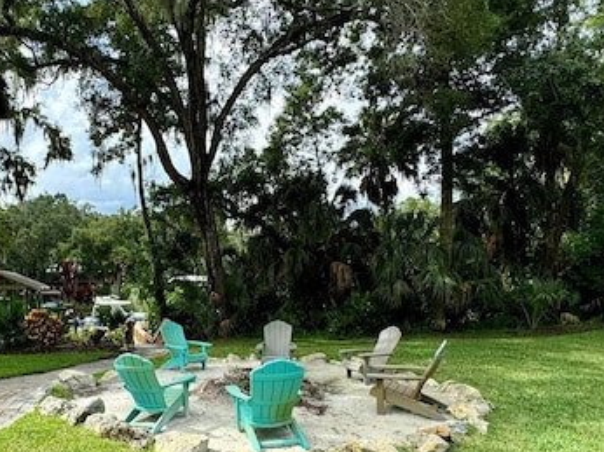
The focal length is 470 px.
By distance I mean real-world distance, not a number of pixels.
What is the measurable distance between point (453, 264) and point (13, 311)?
11.1 m

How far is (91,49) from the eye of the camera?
1129cm

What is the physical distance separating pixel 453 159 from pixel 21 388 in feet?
41.4

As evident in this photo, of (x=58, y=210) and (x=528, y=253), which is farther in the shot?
(x=58, y=210)

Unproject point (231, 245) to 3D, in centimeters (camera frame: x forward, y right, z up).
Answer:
(1466, -234, -65)

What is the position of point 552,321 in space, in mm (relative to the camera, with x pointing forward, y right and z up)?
(14224, 6553, -2774)

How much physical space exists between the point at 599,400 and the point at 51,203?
45.0 metres

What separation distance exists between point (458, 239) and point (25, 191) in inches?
550

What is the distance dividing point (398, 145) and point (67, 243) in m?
30.8

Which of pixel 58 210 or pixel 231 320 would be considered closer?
pixel 231 320

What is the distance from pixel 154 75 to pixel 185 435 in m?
10.0

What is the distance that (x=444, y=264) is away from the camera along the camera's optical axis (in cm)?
1315

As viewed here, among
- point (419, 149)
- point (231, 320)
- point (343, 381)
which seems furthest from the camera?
point (419, 149)

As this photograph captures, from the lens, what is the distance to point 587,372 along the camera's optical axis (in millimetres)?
7749

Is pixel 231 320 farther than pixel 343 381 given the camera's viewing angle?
Yes

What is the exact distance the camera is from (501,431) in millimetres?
4751

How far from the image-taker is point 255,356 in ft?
26.2

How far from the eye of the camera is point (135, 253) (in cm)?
1683

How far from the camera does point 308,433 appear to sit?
4.46 m

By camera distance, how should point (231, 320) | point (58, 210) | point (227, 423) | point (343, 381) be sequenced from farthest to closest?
point (58, 210) > point (231, 320) > point (343, 381) > point (227, 423)

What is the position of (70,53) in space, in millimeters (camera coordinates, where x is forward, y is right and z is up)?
(10662, -5475, 4031)

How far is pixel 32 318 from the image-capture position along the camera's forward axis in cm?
923

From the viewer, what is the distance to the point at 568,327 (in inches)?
545
